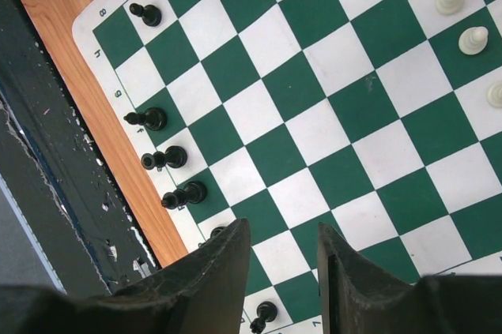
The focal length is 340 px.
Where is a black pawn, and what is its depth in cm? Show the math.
Location: (267, 311)
Edge pixels: (256, 333), (271, 302)
Apparent size = sqrt((271 - 256)^2 + (333 - 302)^2) = 34 px
True size ≈ 2.8 cm
Depth = focal length * true size / apparent size = 340 * 2.8 / 34 = 28.0 cm
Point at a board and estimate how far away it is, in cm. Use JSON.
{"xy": [339, 130], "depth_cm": 24.3}
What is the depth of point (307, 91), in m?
0.24
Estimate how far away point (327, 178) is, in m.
0.25
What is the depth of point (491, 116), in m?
0.21
